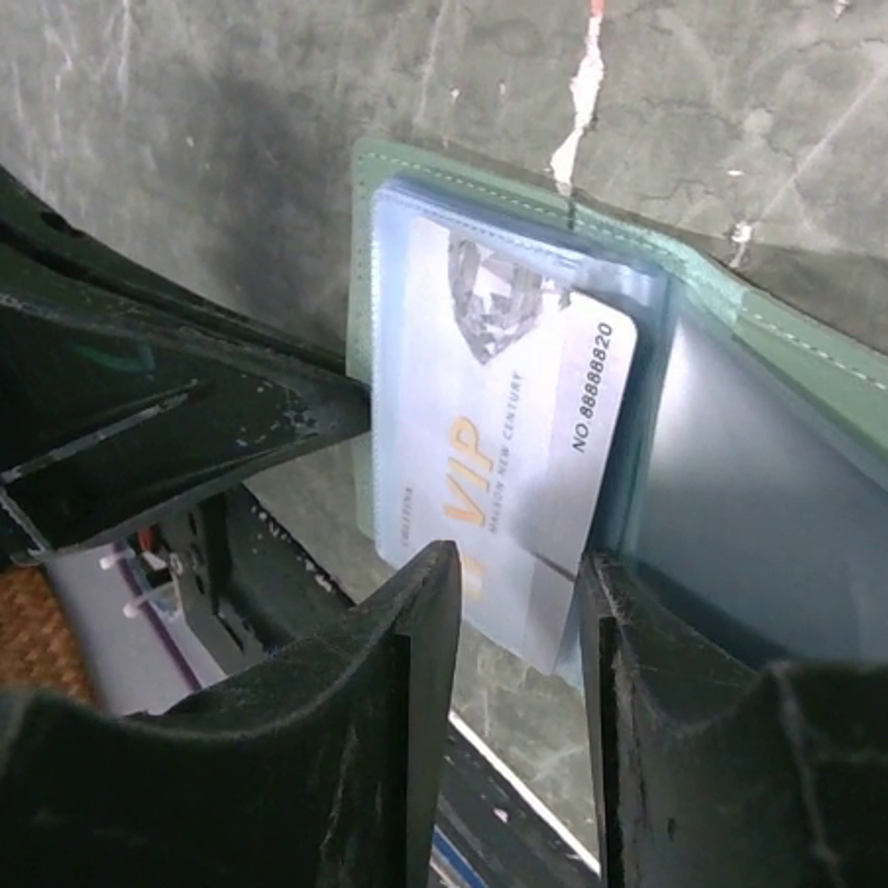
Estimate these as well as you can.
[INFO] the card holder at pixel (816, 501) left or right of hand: Right
